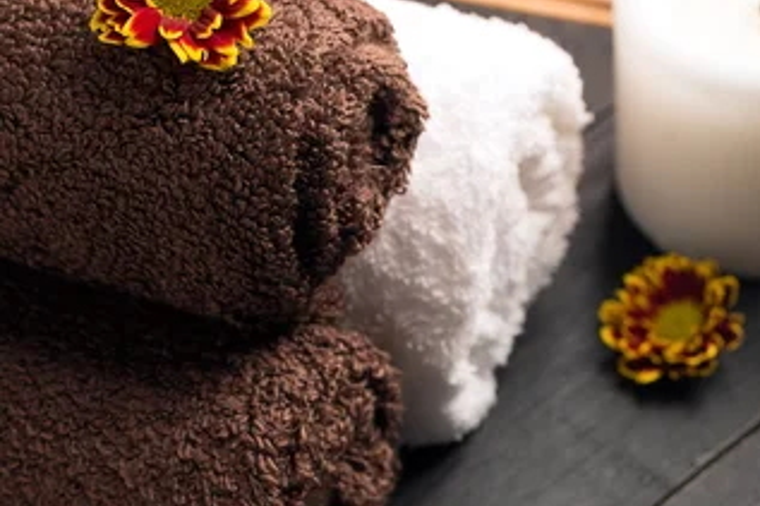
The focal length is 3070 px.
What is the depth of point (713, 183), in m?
0.793
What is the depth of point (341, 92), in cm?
68.1
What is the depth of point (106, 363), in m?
0.719
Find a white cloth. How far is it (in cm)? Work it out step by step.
Position in the image: (463, 202)
Edges: (454, 10), (473, 428)
Size in pixels = sqrt((473 - 454)^2 + (428 - 10)^2) = 418 px
Physical size: about 10.2 cm
Distance from the camera = focal length * physical size / size in pixels = 3070 * 10.2 / 418 = 74.9 cm
